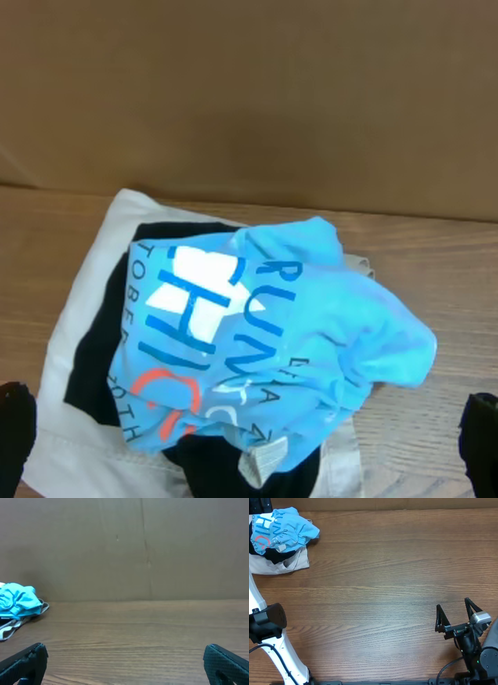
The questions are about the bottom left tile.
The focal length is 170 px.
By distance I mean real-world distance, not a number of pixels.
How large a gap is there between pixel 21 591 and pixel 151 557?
487mm

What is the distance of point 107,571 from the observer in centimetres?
66.9

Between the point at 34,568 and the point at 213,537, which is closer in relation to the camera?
the point at 213,537

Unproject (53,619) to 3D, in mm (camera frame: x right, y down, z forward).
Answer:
(-264, 105, 627)

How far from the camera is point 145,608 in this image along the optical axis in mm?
606

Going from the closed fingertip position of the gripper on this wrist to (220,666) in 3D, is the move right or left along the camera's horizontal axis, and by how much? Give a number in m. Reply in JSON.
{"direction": "right", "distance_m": 0.046}

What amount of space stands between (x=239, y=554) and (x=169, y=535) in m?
0.230

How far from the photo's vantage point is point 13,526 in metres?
0.686

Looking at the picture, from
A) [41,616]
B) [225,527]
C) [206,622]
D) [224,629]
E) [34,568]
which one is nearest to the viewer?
[224,629]

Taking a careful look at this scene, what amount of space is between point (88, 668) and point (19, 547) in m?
0.620

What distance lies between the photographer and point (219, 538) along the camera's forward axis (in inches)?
20.90

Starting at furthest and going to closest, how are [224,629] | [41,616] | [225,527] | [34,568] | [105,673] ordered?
[34,568]
[41,616]
[225,527]
[224,629]
[105,673]

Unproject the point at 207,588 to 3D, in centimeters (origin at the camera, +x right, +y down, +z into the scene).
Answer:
(29.9, -1.0, 60.2)

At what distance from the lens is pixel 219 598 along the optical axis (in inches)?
23.79

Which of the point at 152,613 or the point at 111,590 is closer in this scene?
the point at 152,613

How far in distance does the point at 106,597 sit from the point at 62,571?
0.722 feet

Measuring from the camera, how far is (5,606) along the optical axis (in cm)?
58.0

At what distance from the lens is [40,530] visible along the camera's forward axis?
0.666m

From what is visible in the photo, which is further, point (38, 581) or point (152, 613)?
point (38, 581)

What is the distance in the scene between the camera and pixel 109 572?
26.32 inches

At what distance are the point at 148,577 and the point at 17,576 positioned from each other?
61.3 centimetres

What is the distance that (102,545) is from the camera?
0.631m

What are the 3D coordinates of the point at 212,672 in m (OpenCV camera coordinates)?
(0.046, 0.042, 0.087)

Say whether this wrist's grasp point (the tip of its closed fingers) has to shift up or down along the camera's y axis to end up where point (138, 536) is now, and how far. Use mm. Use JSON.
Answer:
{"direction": "up", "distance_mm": 228}

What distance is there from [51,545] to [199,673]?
665 millimetres

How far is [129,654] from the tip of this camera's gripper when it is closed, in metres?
0.331

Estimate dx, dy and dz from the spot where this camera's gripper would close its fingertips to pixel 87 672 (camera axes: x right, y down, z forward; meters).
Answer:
(-0.081, 0.145, 0.278)
